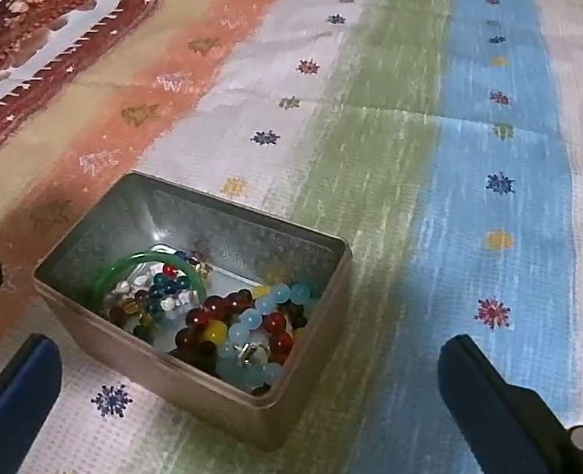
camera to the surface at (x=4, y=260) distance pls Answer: around 12.2 in
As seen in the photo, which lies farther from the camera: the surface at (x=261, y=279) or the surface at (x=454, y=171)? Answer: the surface at (x=454, y=171)
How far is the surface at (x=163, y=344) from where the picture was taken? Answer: around 10.5 in
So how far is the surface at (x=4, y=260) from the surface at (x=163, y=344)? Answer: around 6.2 in
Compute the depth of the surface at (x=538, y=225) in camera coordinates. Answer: around 11.8 in
